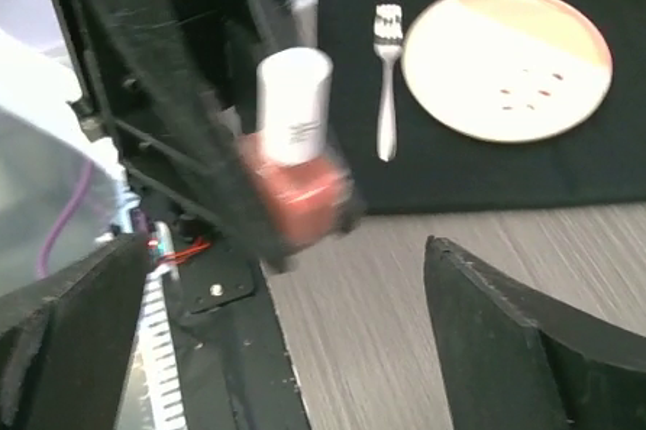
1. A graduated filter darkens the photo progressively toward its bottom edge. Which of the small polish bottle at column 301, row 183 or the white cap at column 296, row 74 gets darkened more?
the small polish bottle
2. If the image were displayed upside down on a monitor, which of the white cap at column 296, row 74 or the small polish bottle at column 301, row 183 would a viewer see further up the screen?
the small polish bottle
